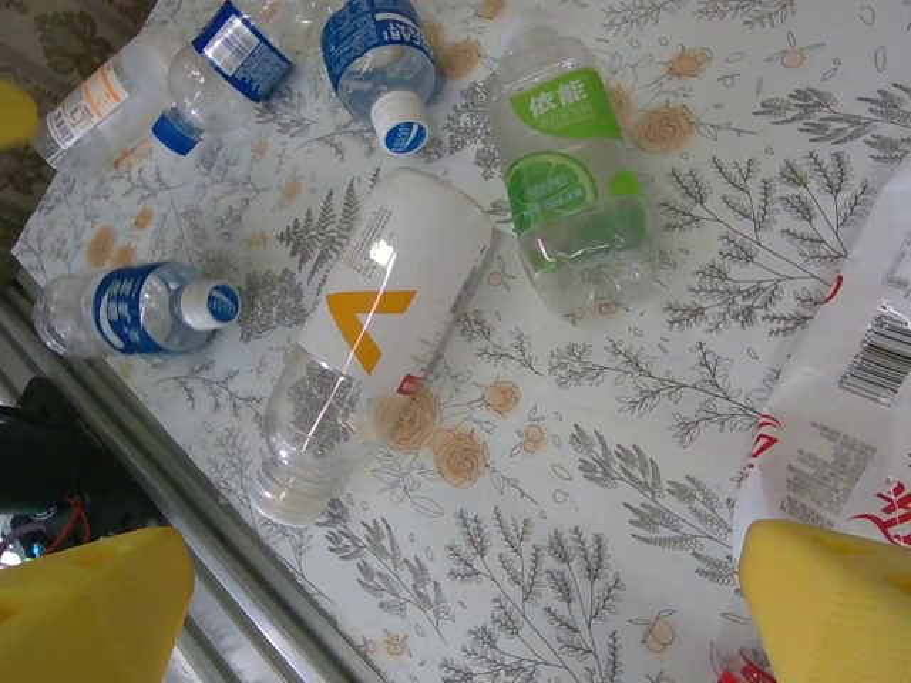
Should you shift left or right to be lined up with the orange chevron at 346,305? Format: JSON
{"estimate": "left"}
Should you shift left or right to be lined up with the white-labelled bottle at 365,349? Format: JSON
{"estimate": "left"}
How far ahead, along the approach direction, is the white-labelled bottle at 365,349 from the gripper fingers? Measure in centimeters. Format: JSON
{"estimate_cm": 16.3}
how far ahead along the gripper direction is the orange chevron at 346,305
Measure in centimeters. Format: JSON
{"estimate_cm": 17.3}
